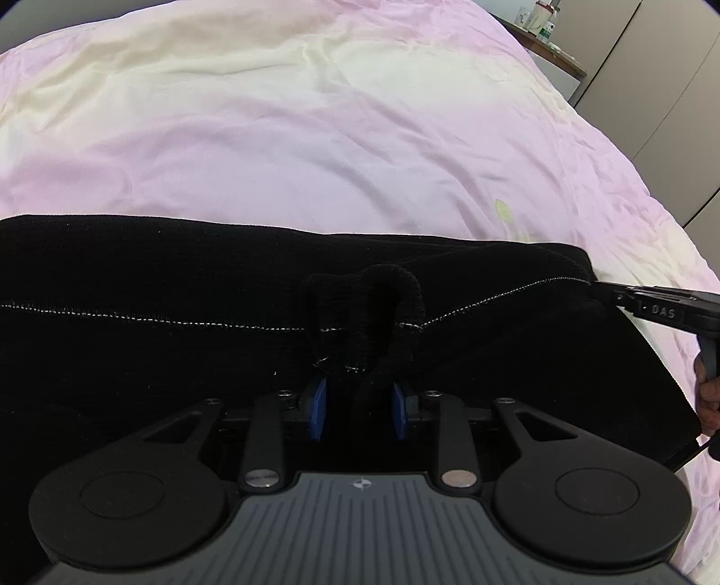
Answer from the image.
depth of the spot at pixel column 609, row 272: 28.4cm.
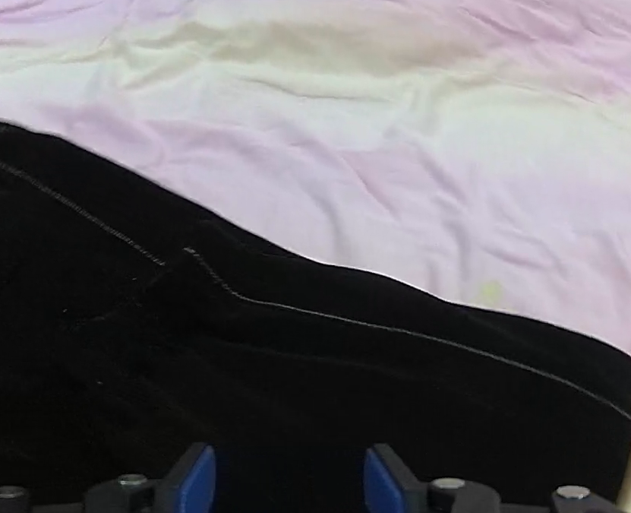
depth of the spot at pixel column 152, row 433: 25.8cm.
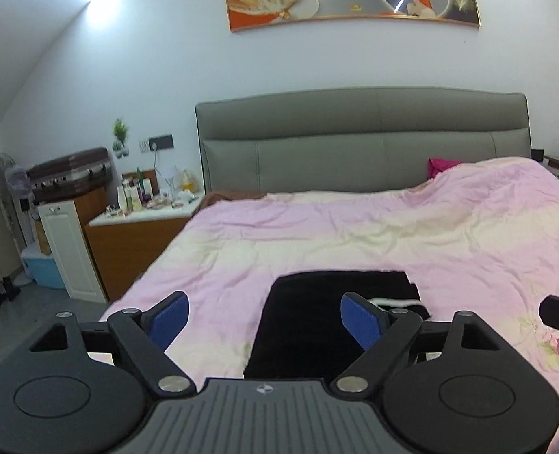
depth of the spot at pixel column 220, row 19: 139.0cm.
